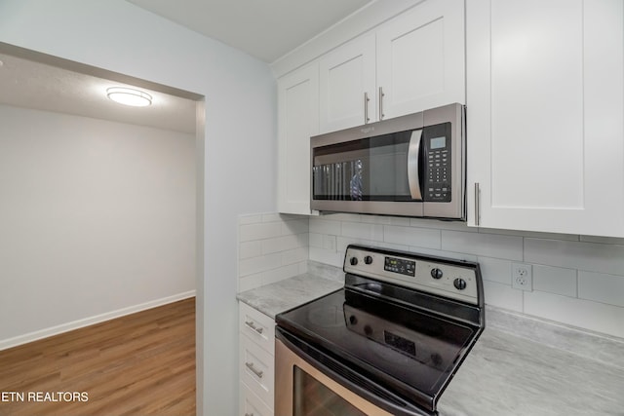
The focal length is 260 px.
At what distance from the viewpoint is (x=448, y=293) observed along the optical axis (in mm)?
1227

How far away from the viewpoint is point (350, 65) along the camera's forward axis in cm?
132

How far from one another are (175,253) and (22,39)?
3210 millimetres

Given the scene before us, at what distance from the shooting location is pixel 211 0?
46.6 inches

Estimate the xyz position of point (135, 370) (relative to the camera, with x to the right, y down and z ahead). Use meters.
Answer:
(-1.52, 1.40, 2.25)

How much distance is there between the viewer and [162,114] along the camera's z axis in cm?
296

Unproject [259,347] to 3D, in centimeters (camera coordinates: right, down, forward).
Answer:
(-28, 76, 142)

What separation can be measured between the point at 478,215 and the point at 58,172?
12.9 ft

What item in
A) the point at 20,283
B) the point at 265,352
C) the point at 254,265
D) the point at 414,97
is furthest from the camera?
the point at 20,283

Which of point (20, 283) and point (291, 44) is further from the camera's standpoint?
point (20, 283)

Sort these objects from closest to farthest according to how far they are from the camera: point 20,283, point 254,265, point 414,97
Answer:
1. point 414,97
2. point 254,265
3. point 20,283

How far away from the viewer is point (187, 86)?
4.60 ft

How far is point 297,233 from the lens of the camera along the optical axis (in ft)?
6.39

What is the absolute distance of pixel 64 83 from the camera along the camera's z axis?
2094 mm

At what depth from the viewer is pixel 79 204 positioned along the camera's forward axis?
9.88 feet

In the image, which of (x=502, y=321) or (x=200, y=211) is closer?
(x=502, y=321)

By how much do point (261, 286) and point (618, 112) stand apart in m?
1.72

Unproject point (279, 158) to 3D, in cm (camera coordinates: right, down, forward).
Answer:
(-22, -34, 178)

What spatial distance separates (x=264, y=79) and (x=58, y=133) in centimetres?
271

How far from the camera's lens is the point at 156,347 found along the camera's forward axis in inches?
103

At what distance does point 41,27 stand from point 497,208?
1833 mm

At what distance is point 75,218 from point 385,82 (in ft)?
11.8
